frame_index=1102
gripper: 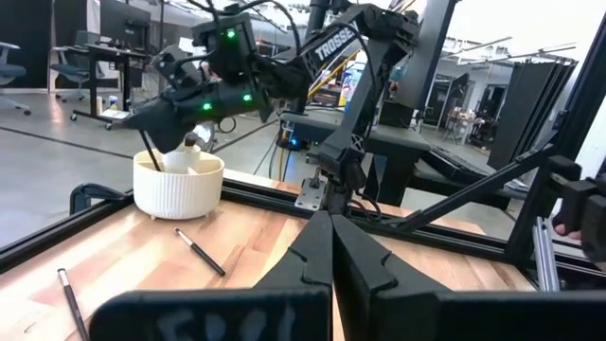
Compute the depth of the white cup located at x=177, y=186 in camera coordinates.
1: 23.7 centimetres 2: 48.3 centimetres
2
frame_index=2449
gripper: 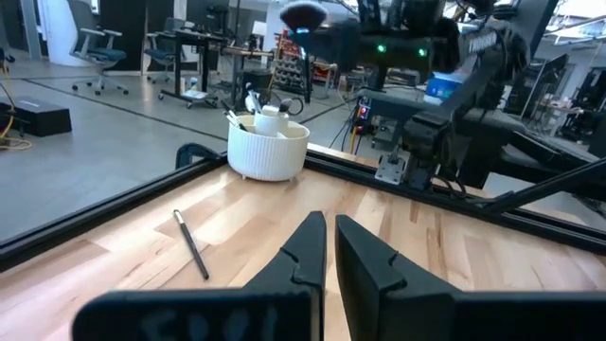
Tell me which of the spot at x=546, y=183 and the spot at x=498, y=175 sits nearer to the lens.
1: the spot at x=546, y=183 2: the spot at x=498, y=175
1
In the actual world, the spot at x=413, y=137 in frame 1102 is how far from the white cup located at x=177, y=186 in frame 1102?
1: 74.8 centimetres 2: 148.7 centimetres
1
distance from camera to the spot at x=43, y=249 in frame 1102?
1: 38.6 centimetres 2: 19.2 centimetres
1
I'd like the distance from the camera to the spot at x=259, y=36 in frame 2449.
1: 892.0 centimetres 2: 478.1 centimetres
2
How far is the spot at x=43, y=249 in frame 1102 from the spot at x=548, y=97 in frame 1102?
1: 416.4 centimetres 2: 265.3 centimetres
1
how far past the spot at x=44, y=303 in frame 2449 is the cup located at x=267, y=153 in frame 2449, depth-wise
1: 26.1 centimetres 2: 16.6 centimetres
1
